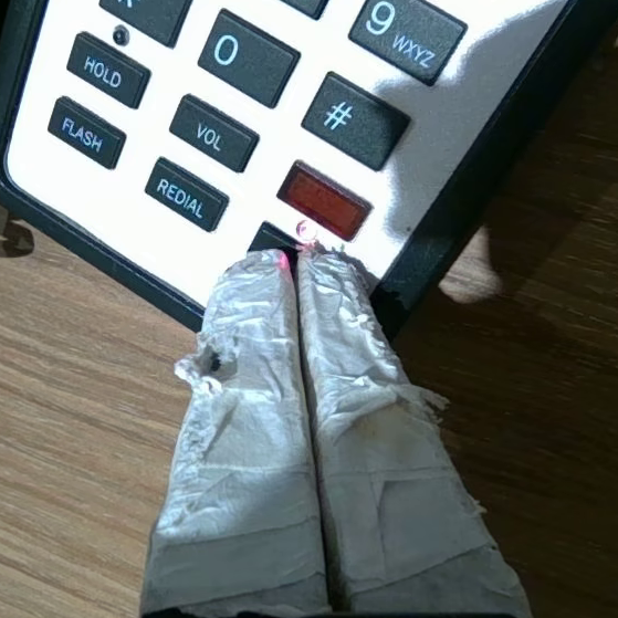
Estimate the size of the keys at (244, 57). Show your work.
Actual span ≈ 1.4 cm
Opposite edges: (209, 36), (285, 81)
Span in pixels = √((285 - 209)² + (81 - 36)²) = 88 px
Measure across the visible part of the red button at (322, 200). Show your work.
Actual span ≈ 1.4 cm
Opposite edges: (286, 178), (361, 225)
Span in pixels = √((361 - 286)² + (225 - 178)²) = 89 px
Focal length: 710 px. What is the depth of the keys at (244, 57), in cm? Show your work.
Depth = focal length · actual span / span in pixels = 710 · 1.4 / 88 = 11.3 cm
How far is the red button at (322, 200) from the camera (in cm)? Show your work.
Depth = focal length · actual span / span in pixels = 710 · 1.4 / 89 = 11.2 cm
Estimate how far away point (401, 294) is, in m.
0.115
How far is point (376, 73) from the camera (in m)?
0.103
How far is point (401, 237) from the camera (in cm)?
11.1
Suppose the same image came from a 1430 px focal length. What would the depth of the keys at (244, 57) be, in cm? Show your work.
Depth = focal length · actual span / span in pixels = 1430 · 1.4 / 88 = 22.7 cm
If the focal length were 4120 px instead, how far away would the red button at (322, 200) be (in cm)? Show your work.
Depth = focal length · actual span / span in pixels = 4120 · 1.4 / 89 = 64.8 cm
